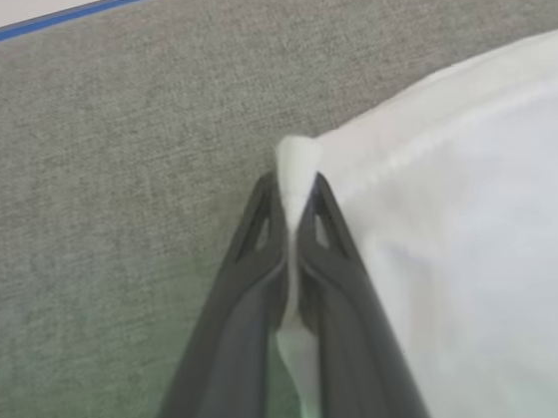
camera-to-spot at pixel (56,197) distance	11.5 cm
the spot at pixel (233,19) camera depth	13.0 cm
the spot at pixel (170,278) depth (from camera)	10.9 cm
range the spot at pixel (56,197) to the spot at pixel (21,162)	1.4 cm
